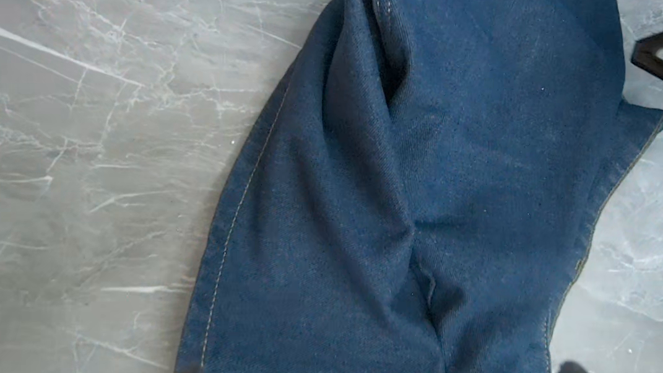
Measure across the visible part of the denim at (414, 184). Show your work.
Physical size ≈ 25.6 cm
Opposite edges: (254, 125), (588, 248)
Size in pixels = sqrt((588 - 254)^2 + (248 - 125)^2) = 356 px
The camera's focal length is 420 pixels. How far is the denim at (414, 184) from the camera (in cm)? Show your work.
Depth = focal length * physical size / size in pixels = 420 * 25.6 / 356 = 30.2 cm
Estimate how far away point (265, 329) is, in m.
0.243
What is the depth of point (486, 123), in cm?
30.3
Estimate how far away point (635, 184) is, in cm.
35.7
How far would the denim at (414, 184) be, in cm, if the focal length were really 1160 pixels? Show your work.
Depth = focal length * physical size / size in pixels = 1160 * 25.6 / 356 = 83.4 cm
